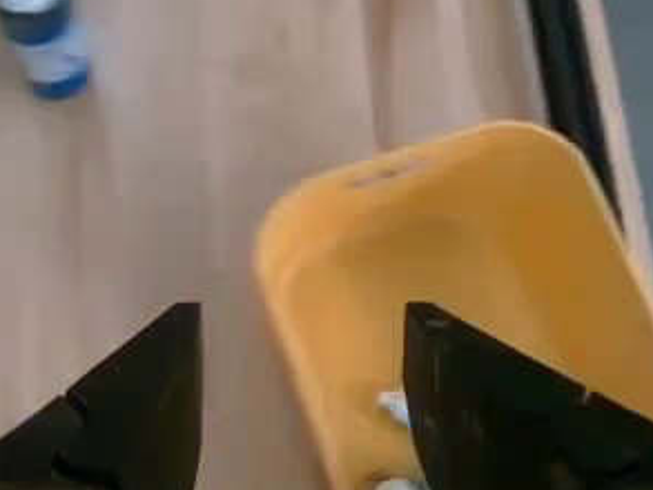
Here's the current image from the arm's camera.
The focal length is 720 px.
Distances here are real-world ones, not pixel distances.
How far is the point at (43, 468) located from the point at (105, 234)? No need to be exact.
30 centimeters.

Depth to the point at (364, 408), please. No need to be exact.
35 centimeters.

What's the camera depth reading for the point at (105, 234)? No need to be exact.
34 centimeters.

